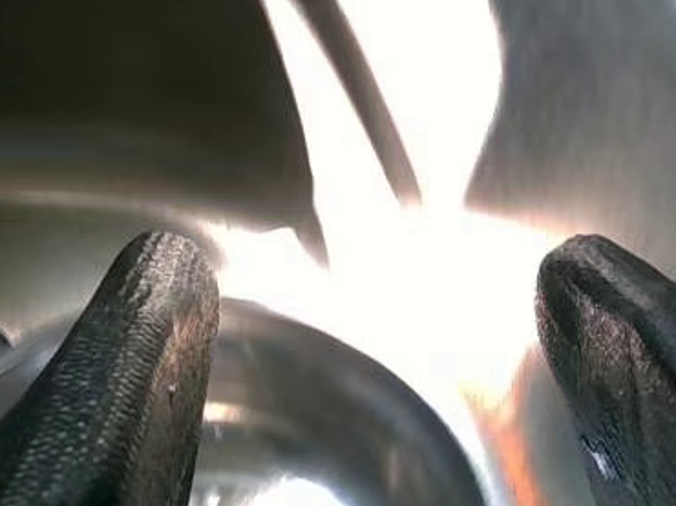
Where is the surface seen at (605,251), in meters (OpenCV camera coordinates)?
(0.033, 0.000, 0.094)

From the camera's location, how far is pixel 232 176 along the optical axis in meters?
0.327

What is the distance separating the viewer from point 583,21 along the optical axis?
13.7 cm

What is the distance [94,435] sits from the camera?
6.1 centimetres

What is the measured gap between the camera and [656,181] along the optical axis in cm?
12.1

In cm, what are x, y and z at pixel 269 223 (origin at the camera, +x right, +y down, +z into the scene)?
(-3.0, -1.3, 32.7)

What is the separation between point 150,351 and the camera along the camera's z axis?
0.231 ft

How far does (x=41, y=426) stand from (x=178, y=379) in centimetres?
1.6

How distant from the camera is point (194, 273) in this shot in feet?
0.293

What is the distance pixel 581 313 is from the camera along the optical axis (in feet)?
0.293

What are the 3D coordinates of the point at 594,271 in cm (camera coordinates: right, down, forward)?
(3.0, 0.2, 8.9)

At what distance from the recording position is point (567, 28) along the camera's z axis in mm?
142

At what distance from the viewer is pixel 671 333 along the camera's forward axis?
0.074m

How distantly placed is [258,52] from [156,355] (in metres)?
0.225
